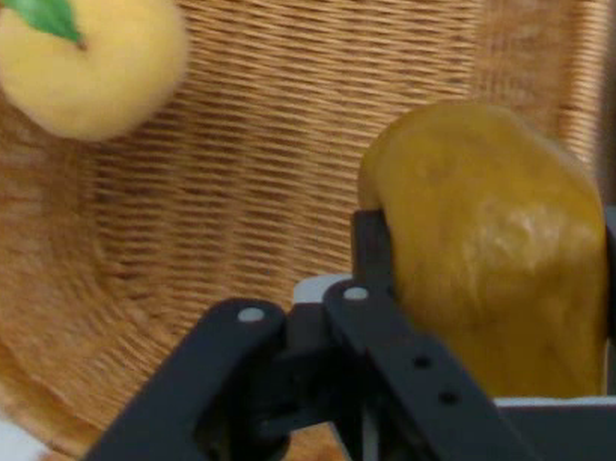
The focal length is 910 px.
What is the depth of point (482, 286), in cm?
16.4
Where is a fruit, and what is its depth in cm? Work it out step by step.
Location: (494, 214)
Opposite edges: (393, 250), (604, 250)
Apparent span = 604 - 393 = 211 px
Real span ≈ 3.9 cm
Distance from the camera = focal length * real span / apparent span = 910 * 3.9 / 211 = 16.8 cm
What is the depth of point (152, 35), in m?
0.373
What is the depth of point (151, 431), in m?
0.112
